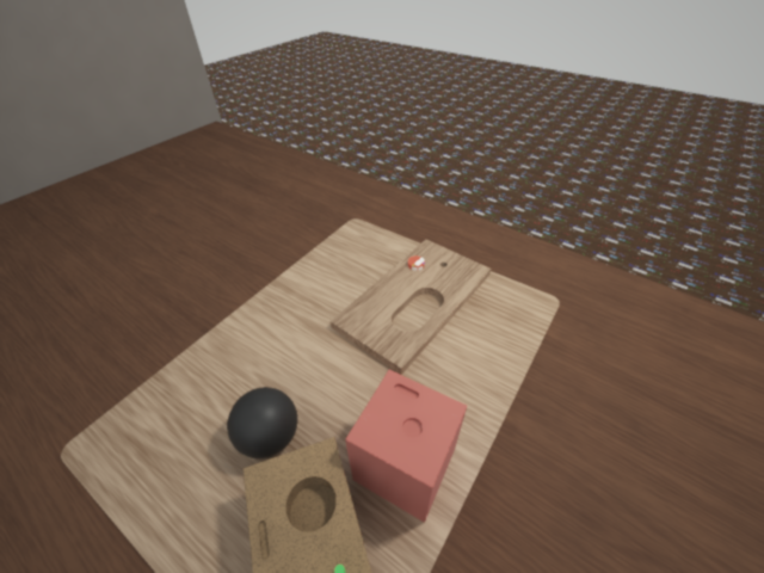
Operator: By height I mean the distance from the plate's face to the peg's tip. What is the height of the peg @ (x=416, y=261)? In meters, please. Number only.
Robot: 0.006
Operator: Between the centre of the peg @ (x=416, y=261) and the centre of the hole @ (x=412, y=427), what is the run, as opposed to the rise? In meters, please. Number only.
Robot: 0.245
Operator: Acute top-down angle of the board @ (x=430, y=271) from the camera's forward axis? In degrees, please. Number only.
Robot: 40
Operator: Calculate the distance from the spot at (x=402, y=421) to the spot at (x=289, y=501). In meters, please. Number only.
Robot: 0.095
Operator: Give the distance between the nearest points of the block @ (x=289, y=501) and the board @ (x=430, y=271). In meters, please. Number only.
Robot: 0.101
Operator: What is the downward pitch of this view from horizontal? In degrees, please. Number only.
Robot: 45
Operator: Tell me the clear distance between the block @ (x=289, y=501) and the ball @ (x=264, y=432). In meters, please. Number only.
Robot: 0.015
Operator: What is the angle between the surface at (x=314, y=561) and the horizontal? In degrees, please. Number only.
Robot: 0
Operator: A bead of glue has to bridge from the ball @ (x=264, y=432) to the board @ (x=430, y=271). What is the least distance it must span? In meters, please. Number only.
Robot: 0.095
